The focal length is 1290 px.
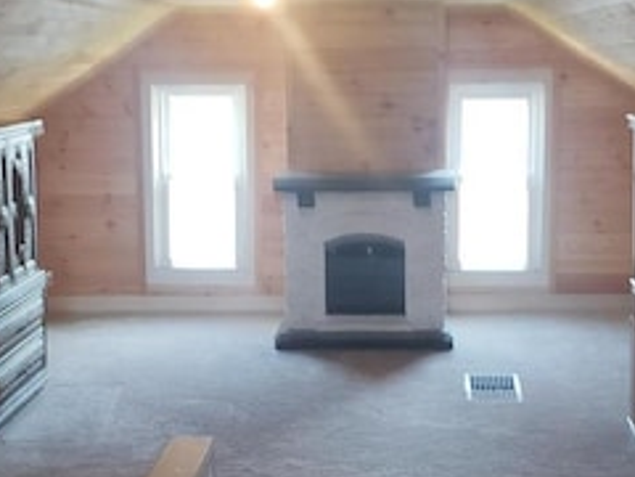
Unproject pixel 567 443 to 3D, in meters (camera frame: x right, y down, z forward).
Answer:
(1.10, 0.90, 5.65)

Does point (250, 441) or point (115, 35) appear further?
point (115, 35)

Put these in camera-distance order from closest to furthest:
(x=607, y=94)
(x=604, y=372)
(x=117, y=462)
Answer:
(x=117, y=462) → (x=604, y=372) → (x=607, y=94)

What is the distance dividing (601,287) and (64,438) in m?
4.12

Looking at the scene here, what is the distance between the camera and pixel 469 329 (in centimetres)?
803

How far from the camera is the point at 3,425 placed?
5.99 meters

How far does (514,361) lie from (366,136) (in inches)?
61.7

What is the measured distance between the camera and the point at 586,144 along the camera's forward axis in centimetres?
843

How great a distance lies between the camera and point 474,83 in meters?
8.47

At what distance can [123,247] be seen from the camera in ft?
28.4

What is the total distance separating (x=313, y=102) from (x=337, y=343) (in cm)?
142

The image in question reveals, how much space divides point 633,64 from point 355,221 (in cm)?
197

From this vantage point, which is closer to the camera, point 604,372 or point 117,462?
point 117,462

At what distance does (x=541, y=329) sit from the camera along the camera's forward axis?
800 centimetres

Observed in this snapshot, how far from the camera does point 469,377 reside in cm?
685

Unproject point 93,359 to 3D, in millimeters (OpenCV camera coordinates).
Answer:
(-1275, 687, 7374)

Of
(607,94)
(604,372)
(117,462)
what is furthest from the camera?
(607,94)

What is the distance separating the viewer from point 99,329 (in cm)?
816

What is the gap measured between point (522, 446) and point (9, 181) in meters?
2.73

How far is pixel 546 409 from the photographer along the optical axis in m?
6.22

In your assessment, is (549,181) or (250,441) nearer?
(250,441)

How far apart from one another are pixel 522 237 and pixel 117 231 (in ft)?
8.93

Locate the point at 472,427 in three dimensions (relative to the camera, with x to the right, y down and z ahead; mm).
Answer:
(716, 874, 5936)
